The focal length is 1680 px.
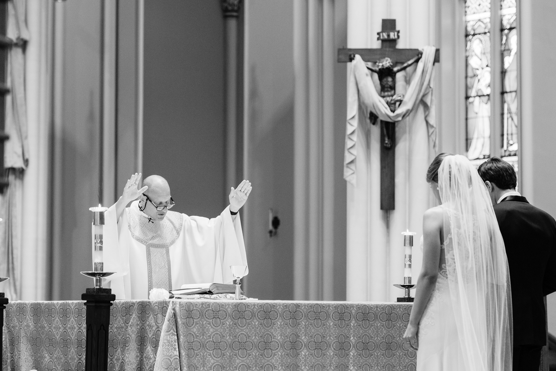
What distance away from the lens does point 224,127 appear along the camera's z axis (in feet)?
66.8

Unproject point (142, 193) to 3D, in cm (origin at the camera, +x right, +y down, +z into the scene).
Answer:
(-90, 5, 1123)

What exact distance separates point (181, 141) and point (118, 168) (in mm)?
2359

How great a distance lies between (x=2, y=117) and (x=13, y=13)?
1314cm

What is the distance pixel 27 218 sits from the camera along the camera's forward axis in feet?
53.5

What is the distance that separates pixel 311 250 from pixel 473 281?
862cm

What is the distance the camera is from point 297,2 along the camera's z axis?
55.0 feet

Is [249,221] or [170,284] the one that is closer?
[170,284]

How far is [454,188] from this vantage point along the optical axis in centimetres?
778

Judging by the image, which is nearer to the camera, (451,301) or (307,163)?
(451,301)

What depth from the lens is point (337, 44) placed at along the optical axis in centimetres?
1640

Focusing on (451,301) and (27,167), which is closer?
(451,301)

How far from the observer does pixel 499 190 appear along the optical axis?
8.21 metres

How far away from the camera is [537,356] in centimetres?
795

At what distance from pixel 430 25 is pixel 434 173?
286 inches

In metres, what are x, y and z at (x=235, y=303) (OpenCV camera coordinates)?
(-0.22, 0.62, 8.77)

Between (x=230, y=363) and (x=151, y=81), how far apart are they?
10757mm

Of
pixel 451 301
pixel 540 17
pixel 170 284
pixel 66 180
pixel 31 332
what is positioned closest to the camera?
pixel 451 301

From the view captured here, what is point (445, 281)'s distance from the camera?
25.4ft

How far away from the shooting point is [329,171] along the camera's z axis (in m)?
16.3

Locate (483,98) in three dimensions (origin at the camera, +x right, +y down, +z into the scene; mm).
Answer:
(2042, -861, 16674)

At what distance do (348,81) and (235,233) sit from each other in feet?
12.9

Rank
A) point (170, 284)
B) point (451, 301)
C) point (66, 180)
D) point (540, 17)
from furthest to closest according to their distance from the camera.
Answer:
point (66, 180) → point (540, 17) → point (170, 284) → point (451, 301)
